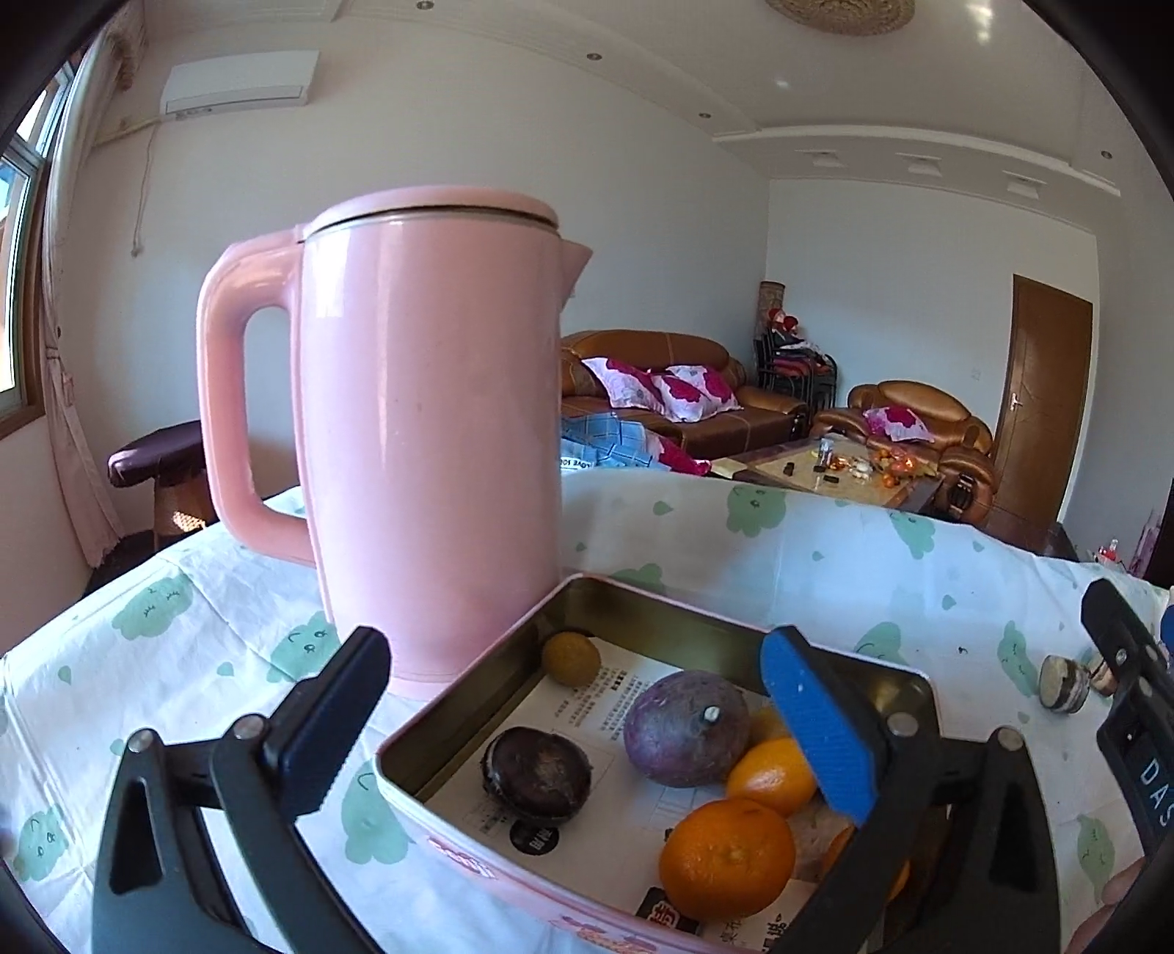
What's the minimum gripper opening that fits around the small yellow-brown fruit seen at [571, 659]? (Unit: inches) about 1 in
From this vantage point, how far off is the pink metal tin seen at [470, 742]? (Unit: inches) about 7 in
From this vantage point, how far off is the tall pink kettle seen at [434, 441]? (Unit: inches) about 6 in
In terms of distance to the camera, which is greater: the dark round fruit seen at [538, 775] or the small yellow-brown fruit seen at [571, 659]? the small yellow-brown fruit
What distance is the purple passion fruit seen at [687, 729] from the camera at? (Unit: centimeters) about 15 cm
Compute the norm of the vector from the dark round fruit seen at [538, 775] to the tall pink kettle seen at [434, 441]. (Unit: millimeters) about 130 mm
